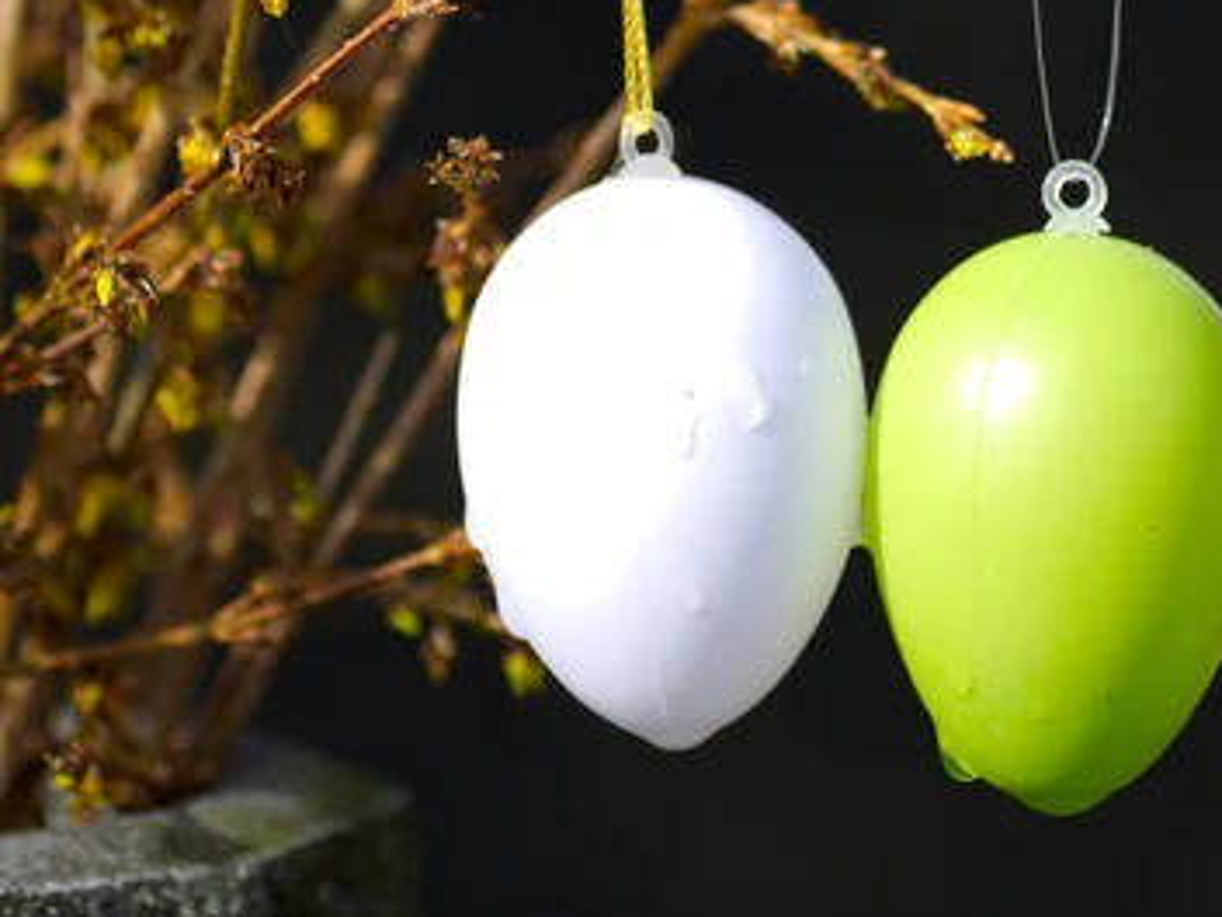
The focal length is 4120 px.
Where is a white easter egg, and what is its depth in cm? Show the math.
Pixel: (661, 446)
Edge pixels: (654, 161), (675, 745)
Size in the image = sqrt((675 - 654)**2 + (745 - 161)**2) = 584 px
Actual size ~ 5.7 cm
Distance = focal length * actual size / size in the image = 4120 * 5.7 / 584 = 40.2 cm
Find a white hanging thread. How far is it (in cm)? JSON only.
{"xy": [1060, 164], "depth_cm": 42.2}
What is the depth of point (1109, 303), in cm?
40.2
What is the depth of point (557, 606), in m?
0.41
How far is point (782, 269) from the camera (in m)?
0.41
